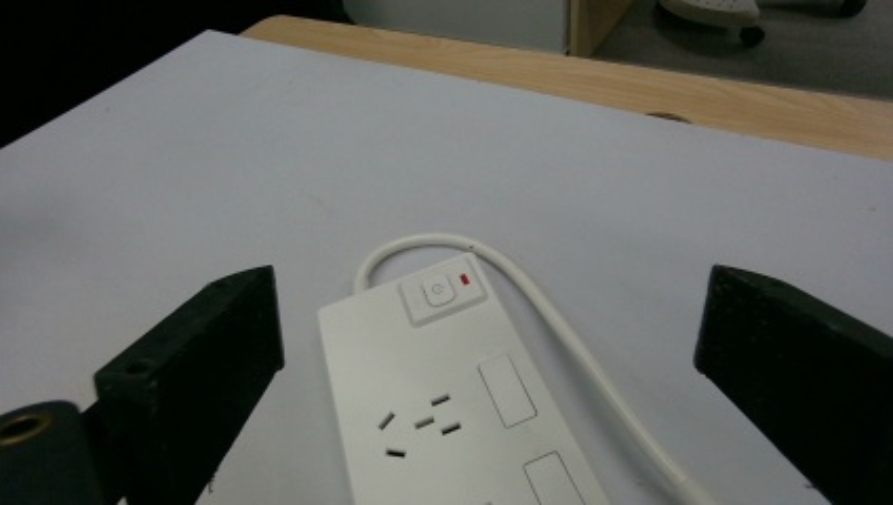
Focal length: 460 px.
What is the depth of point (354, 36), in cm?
53.8
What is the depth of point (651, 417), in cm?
19.2
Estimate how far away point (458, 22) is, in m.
1.54
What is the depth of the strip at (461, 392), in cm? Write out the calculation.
Physical size ≈ 8.5 cm
Edge pixels: (338, 417), (541, 376)
Size in the image = √((541 - 338)² + (417 - 376)²) = 207 px
Depth = focal length × physical size / size in the image = 460 × 8.5 / 207 = 18.9 cm
